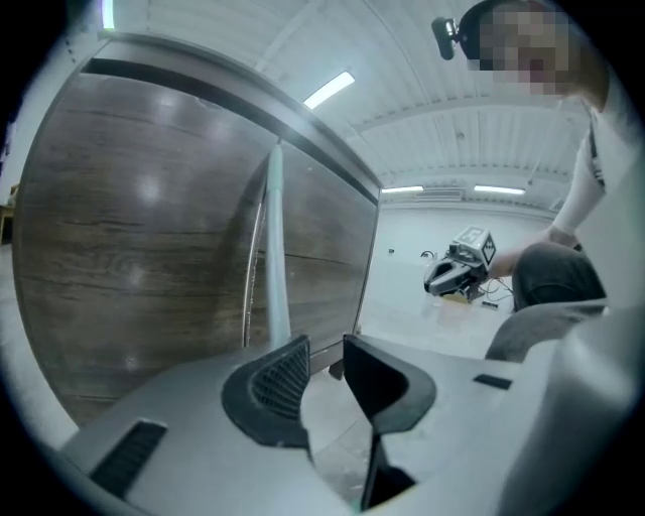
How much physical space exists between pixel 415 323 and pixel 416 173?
3.602 m

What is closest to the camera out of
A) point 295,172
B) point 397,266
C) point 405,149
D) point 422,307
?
point 295,172

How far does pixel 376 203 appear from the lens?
48.2 cm

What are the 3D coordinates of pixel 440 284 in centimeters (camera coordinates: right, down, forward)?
(23.0, 5.1, 26.4)

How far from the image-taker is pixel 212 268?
0.179 m

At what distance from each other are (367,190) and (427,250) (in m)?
4.917

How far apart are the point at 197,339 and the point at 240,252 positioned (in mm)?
146

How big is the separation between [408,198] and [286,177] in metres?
5.543

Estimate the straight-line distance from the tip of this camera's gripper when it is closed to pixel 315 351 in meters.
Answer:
0.328

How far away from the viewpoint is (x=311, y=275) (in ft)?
1.056

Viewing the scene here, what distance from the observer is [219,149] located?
15.4cm

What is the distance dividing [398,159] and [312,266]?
400.4 cm

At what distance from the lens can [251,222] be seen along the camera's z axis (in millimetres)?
212

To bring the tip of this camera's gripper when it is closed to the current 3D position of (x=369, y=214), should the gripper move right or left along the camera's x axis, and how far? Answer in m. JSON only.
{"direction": "right", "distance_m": 0.127}

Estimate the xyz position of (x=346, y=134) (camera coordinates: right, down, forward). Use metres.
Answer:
(0.381, -2.518, 2.533)

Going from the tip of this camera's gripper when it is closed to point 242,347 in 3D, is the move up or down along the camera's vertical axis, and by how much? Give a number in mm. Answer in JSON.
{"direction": "down", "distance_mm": 98}

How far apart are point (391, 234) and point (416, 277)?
4045 mm

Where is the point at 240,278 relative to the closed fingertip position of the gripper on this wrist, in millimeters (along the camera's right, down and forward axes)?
(-140, -24, 102)

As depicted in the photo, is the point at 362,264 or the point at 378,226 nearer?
the point at 362,264

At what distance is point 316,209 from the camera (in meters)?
0.303

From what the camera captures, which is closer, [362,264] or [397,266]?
[362,264]

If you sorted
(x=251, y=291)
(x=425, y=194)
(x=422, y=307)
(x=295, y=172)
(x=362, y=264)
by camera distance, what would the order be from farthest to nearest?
(x=425, y=194) > (x=422, y=307) > (x=362, y=264) > (x=295, y=172) > (x=251, y=291)

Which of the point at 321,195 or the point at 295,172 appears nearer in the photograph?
the point at 295,172

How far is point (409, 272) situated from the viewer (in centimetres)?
164.0

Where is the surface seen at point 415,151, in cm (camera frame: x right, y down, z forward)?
(190.4, -232.9, 258.9)

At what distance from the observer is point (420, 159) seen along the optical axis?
278.1cm

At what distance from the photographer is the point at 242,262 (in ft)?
0.692
